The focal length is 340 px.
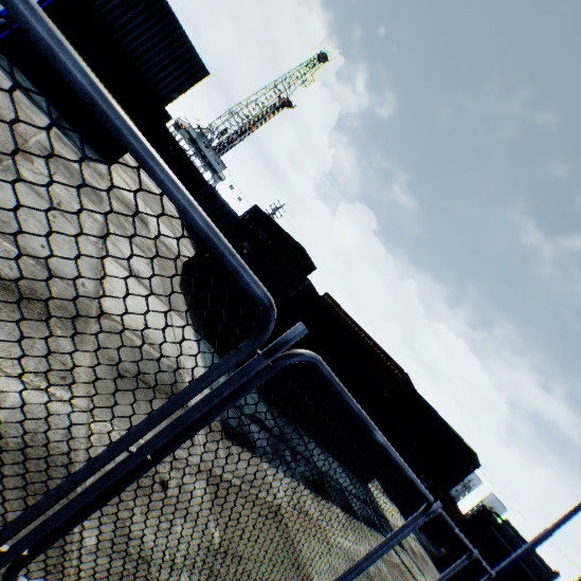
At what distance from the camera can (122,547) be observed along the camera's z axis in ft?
8.89

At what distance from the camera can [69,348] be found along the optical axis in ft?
12.1

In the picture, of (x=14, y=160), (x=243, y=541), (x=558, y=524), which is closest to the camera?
(x=14, y=160)

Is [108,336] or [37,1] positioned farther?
[37,1]

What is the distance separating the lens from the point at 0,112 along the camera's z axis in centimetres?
639

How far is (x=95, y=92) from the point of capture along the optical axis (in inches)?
35.1

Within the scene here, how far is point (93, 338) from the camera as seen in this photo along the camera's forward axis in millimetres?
4225

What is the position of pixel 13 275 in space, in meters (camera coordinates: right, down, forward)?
(-3.07, -0.17, 3.64)

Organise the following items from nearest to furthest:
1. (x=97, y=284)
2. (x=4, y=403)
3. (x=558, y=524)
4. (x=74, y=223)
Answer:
1. (x=4, y=403)
2. (x=97, y=284)
3. (x=74, y=223)
4. (x=558, y=524)

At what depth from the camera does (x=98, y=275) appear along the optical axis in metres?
5.52

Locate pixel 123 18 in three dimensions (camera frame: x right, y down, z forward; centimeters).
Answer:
(-716, -1160, 1383)

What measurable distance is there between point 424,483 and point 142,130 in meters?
24.0

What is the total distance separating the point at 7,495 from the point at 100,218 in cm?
655

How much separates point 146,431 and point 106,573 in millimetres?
1751

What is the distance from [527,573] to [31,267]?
6643 cm

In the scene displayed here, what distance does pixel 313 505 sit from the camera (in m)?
7.49

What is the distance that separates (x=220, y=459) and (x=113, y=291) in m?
3.22

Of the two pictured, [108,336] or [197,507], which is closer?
[197,507]

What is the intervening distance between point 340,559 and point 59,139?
1199 centimetres

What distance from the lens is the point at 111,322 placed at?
4893 mm

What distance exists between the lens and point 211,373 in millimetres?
1603

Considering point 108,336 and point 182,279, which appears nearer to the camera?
point 108,336

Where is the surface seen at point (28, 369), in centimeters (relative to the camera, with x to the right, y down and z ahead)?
(-237, 71, 300)
